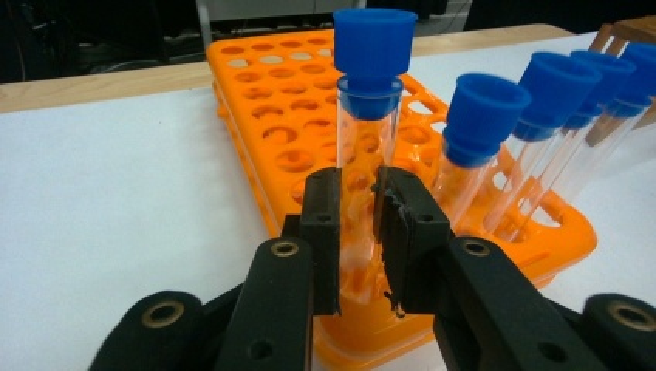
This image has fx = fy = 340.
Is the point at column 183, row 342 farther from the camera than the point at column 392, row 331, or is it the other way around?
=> point at column 392, row 331
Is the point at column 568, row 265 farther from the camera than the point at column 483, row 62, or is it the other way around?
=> point at column 483, row 62
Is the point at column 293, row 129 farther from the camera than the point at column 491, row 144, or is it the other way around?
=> point at column 293, row 129
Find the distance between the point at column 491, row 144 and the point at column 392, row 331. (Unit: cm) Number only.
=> 6.5
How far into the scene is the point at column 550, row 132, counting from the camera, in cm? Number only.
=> 9.0
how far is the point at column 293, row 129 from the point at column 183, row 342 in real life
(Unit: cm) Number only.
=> 13.7
